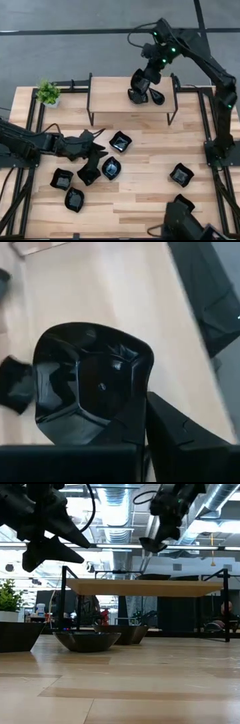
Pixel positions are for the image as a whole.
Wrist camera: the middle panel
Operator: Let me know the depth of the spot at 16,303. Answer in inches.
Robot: 18.3 inches
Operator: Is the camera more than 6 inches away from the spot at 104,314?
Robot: Yes
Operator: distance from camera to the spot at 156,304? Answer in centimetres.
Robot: 26.7 centimetres
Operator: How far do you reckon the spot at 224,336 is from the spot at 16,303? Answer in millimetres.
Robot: 657 millimetres
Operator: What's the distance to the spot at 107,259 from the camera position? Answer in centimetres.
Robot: 29.0 centimetres
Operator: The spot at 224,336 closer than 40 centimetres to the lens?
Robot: No
